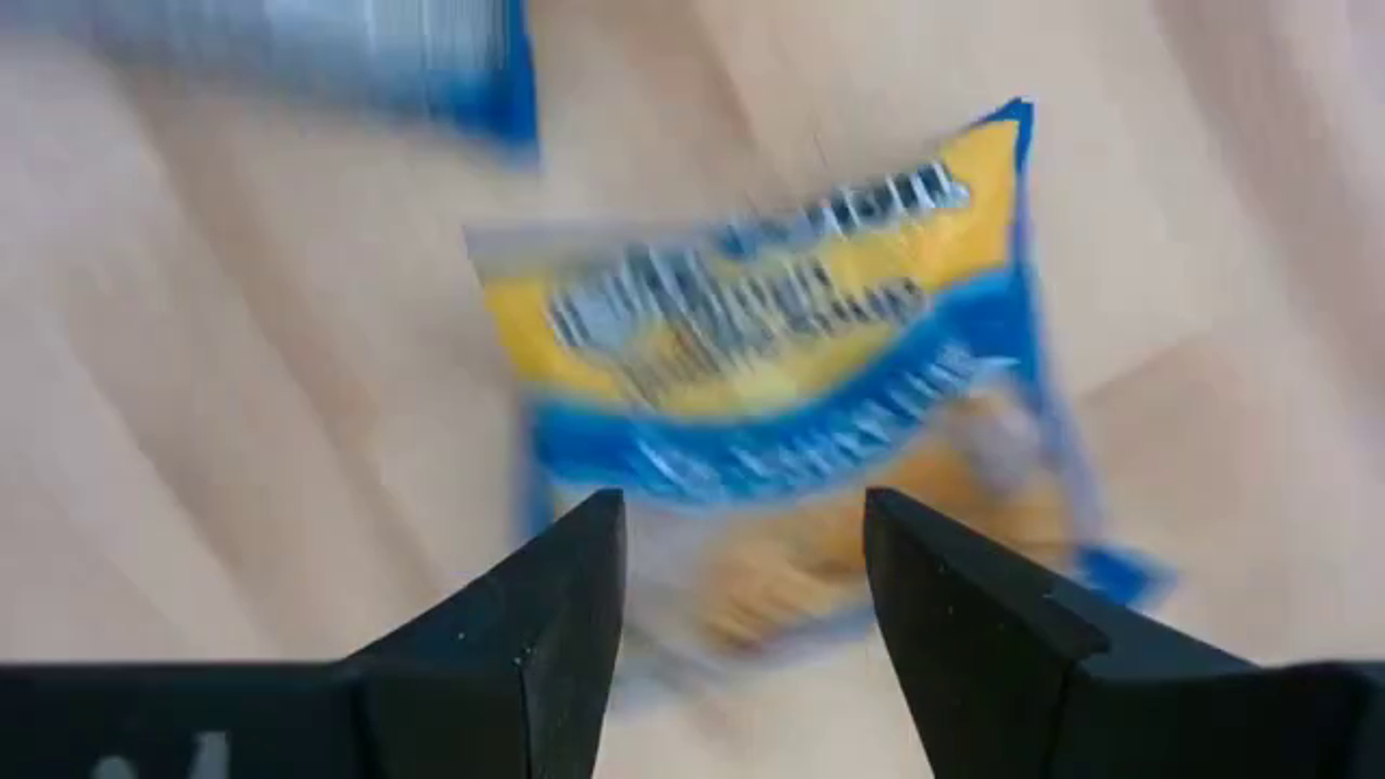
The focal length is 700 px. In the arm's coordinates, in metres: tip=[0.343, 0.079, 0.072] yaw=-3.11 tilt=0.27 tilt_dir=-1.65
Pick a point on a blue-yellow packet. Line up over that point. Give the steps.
Blue-yellow packet: at (756, 390)
Where the gripper would land: (730, 464)
Error right in the picture: about 0.006 m
Error up in the picture: about 0.016 m
Picture right, in the arm's axes = (cos(yaw), sin(yaw)) = (cos(-3.11), sin(-3.11)) = (-1.000, -0.032)
Picture up, in the arm's axes = (-sin(yaw), cos(yaw)) = (0.032, -1.000)
Move = error right * picture right + error up * picture up = 0.006 * (-1.000, -0.032) + 0.016 * (0.032, -1.000) = (-0.005, -0.016) m
Target = tip + move = (0.343, 0.079) + (-0.005, -0.016) = (0.338, 0.063) m
Distance to move = sqrt((-0.005)^2 + (-0.016)^2) = 0.017 m
Lined up before moving (within 0.02 m)? 0.017 < 0.02, so yes
